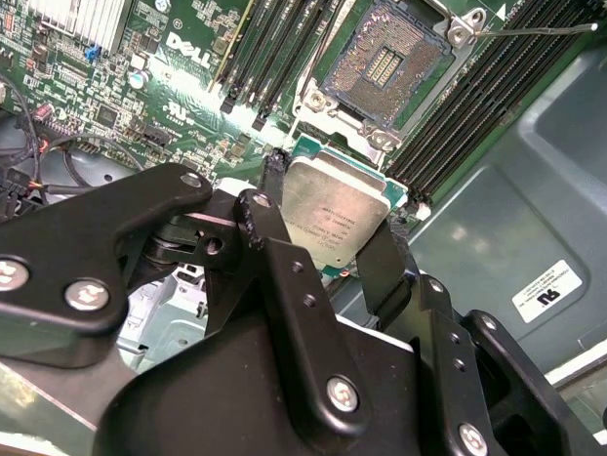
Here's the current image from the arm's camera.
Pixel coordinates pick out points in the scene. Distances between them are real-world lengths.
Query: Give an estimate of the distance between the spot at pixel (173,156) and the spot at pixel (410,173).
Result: 160 mm
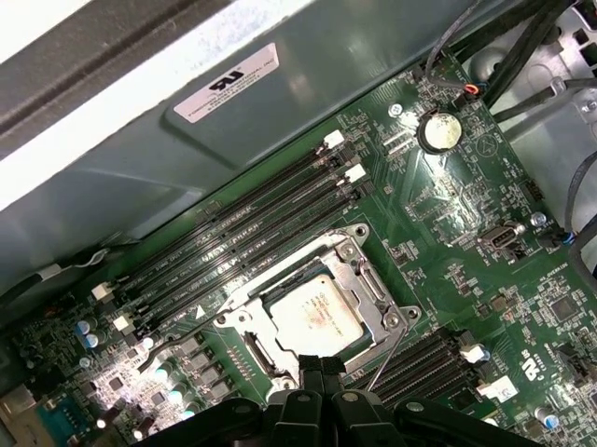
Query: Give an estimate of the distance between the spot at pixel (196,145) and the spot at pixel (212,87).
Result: 37 mm
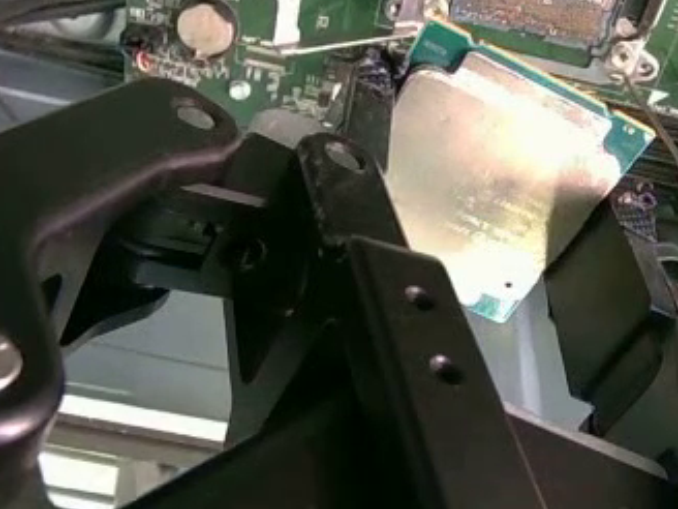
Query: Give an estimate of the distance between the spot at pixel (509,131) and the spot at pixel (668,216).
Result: 218 mm
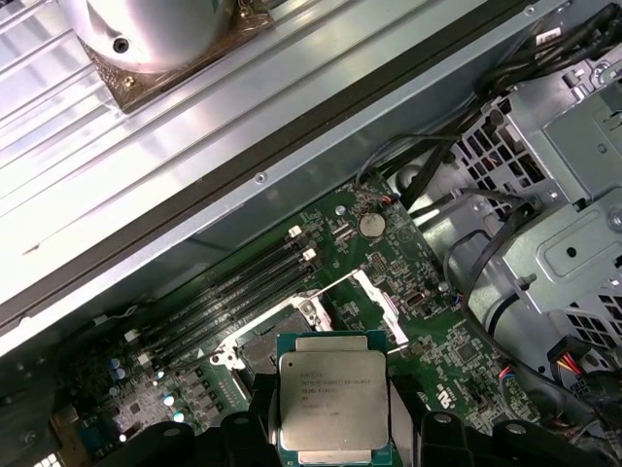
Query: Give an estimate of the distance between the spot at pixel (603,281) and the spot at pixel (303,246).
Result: 197 mm
